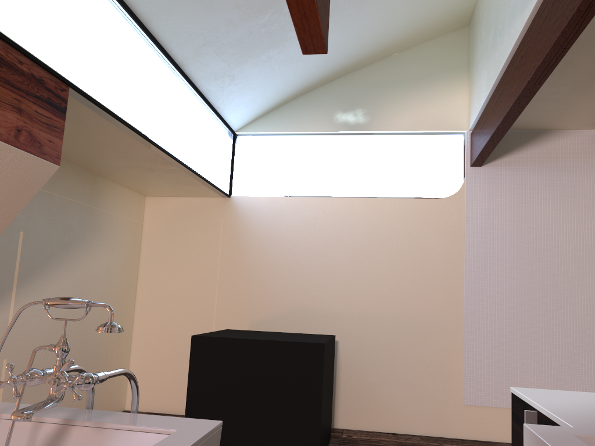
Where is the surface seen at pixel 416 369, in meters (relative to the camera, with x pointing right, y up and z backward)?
(0.97, -1.02, -4.18)

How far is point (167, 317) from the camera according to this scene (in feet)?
14.9

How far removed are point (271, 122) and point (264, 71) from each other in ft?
2.34

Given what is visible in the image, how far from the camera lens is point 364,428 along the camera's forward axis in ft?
13.8

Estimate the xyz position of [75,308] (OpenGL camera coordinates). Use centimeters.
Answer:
(-60, -18, -140)

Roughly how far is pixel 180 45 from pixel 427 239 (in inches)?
95.4

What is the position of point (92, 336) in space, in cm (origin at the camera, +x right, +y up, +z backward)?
(-157, -71, -394)

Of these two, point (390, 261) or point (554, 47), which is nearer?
point (554, 47)

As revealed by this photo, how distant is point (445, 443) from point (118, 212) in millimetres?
3185

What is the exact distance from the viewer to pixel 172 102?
344 centimetres

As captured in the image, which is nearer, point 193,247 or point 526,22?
point 526,22

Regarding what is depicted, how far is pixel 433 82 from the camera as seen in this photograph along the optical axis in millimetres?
4506

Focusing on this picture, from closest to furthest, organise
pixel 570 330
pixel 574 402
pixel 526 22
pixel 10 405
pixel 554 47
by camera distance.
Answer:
1. pixel 574 402
2. pixel 10 405
3. pixel 554 47
4. pixel 526 22
5. pixel 570 330

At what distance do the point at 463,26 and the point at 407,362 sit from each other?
2969mm

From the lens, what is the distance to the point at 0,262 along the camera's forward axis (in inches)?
116

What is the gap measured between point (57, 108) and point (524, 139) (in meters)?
3.61

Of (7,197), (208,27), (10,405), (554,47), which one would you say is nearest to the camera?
(10,405)

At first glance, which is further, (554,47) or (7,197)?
(554,47)

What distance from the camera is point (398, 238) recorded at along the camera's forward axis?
4324 millimetres

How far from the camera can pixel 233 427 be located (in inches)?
128

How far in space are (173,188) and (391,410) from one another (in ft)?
8.43

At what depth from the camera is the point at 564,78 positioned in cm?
333

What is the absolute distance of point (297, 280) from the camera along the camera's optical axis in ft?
14.5
